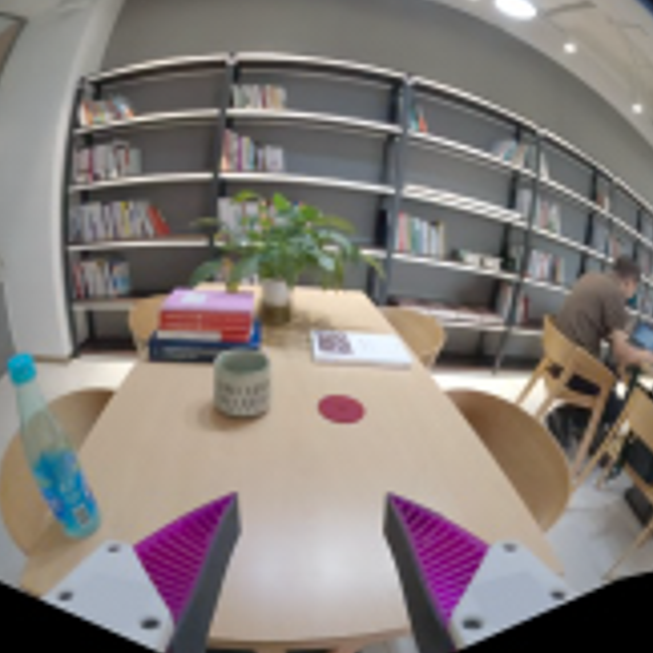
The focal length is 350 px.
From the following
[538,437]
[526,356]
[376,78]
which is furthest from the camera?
[526,356]

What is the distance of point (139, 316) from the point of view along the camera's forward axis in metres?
1.058

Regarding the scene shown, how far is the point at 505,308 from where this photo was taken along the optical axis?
2523 mm

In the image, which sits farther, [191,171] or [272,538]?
[191,171]

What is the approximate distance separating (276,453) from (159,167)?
89.14 inches

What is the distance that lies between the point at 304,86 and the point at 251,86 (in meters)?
0.372

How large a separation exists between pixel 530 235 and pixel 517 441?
6.681ft

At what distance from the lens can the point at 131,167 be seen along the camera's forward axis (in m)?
1.900

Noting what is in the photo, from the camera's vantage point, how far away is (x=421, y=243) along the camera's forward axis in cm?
230.2

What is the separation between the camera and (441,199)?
209.9 cm

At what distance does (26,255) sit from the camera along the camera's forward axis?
5.679ft

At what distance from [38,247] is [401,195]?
2.418m

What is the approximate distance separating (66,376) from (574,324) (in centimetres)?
309.5

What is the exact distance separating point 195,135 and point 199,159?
7.30 inches

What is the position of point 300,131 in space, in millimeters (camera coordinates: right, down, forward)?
(-157, -1323, 2102)

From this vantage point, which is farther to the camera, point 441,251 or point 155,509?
point 441,251

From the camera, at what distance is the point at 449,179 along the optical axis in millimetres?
2320

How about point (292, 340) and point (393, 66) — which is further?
point (393, 66)

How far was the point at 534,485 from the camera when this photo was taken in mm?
587

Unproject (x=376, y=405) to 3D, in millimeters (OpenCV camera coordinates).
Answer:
(99, 150, 667)

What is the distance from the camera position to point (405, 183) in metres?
2.300

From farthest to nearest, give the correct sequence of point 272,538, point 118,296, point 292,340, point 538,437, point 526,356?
point 526,356, point 118,296, point 292,340, point 538,437, point 272,538

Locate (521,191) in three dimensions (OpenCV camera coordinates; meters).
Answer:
(1.508, -1.075, 2.261)
